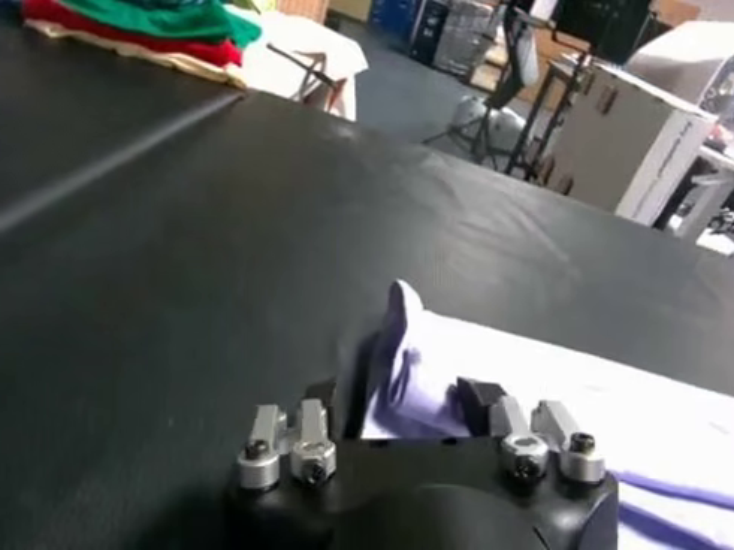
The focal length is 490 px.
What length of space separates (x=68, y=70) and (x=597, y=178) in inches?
53.77

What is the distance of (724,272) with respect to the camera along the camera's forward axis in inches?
20.65

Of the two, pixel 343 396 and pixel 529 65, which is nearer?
pixel 343 396

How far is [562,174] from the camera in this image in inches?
66.86

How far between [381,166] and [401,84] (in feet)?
14.101

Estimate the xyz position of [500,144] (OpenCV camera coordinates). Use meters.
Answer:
(0.980, -0.958, 3.568)

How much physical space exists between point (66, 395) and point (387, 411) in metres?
0.140

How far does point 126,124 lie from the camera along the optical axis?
15.89 inches

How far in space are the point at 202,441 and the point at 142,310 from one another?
8.2cm

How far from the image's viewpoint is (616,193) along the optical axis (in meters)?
1.286

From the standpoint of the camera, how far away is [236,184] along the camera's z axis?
1.230ft

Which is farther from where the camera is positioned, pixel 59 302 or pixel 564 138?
pixel 564 138

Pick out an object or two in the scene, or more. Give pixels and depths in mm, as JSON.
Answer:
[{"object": "shirt", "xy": [624, 434], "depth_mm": 258}]

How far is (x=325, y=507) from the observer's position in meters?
0.143

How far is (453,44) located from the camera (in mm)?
5663

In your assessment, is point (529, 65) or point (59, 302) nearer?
point (59, 302)

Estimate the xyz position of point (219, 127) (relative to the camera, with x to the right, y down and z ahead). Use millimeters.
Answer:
(-134, -134, 451)

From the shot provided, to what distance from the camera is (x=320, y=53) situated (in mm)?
800
